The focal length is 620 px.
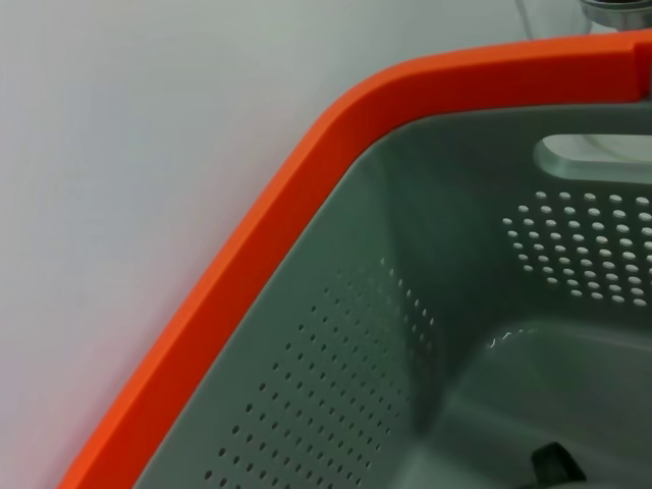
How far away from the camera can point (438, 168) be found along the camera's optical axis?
278 mm

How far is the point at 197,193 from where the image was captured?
239mm

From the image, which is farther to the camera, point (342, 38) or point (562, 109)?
point (342, 38)

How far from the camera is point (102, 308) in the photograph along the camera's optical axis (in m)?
0.218

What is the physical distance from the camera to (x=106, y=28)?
202 mm

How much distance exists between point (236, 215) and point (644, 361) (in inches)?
8.78

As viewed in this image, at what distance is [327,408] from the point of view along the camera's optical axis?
0.296 meters

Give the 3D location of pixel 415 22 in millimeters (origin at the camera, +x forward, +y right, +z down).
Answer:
(322, 49, -116)

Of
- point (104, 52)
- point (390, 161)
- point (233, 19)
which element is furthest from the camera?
point (390, 161)

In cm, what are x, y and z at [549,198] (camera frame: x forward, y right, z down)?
(27.2, 10.0, -2.2)

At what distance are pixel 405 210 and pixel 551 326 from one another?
12.7 cm

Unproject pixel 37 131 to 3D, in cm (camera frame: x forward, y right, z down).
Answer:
(19.1, -8.6, -3.6)

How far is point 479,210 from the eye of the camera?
29.4 cm

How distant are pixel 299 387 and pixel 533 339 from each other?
0.154 m

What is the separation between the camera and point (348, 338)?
0.294m

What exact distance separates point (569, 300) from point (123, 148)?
0.791 ft

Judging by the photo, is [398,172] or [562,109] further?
[398,172]

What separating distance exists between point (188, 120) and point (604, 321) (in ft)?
0.793

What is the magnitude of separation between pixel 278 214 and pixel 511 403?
0.614ft

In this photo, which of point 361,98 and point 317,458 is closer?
point 361,98

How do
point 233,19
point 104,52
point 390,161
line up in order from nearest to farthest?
point 104,52
point 233,19
point 390,161

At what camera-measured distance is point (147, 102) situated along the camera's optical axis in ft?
0.712

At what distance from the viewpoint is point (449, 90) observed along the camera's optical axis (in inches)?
9.58
